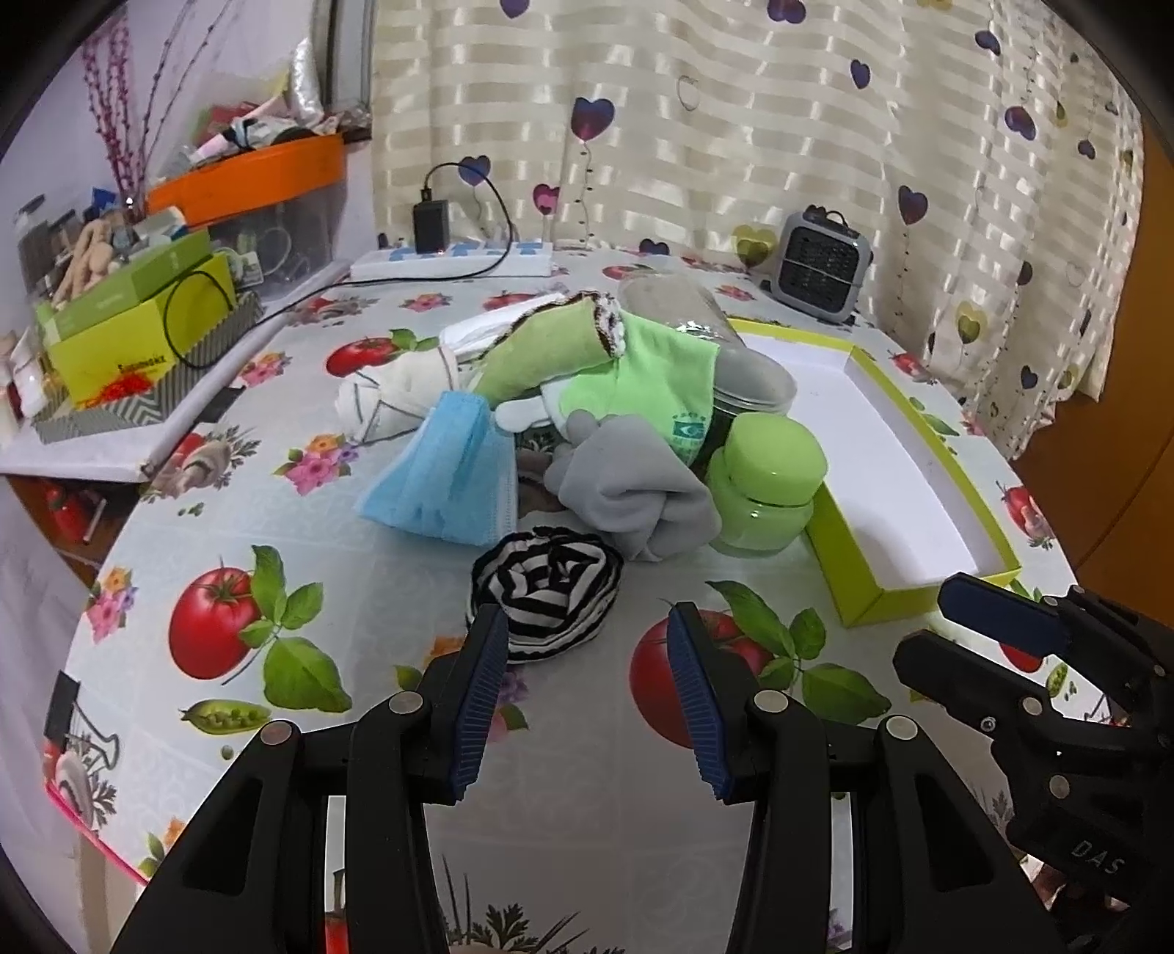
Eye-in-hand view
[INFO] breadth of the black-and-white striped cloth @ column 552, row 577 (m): 0.059
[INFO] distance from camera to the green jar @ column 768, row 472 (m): 0.189
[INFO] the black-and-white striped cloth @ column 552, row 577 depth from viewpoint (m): 0.187
